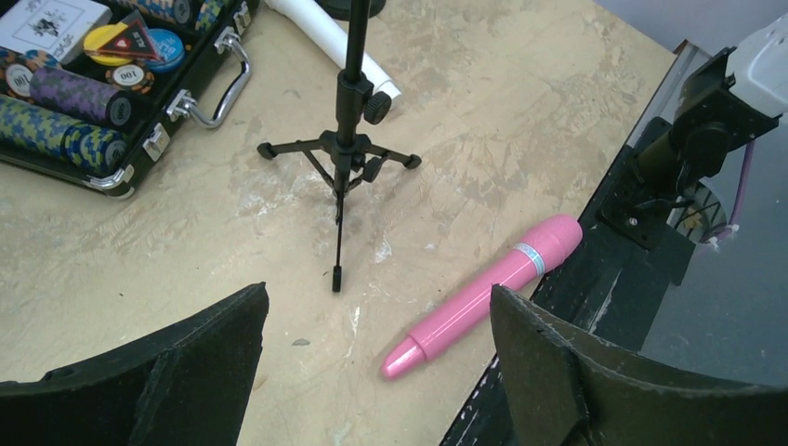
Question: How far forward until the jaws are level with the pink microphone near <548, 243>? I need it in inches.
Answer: 6.1 inches

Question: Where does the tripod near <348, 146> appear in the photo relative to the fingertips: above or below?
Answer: Above

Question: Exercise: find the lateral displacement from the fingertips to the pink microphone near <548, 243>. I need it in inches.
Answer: 5.8 inches right

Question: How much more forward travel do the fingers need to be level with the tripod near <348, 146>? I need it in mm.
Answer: 170 millimeters

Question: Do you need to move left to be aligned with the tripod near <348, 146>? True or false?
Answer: True

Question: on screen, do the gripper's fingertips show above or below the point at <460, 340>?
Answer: Above

